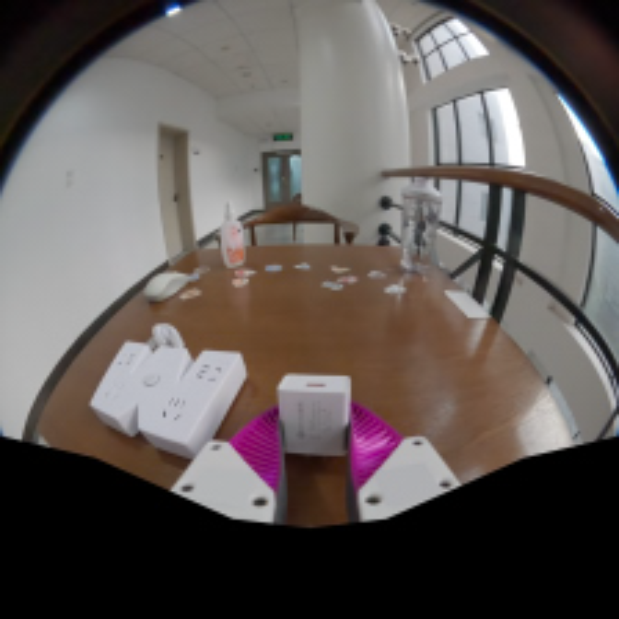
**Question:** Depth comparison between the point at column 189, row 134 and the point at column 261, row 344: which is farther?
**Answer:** Of the point at column 189, row 134 and the point at column 261, row 344, the one sitting further away is the point at column 189, row 134.

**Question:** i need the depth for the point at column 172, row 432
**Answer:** From the look of it, the point at column 172, row 432 is 13.9 cm from the camera.

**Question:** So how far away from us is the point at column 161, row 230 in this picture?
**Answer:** The camera is separated from the point at column 161, row 230 by 252.9 cm.

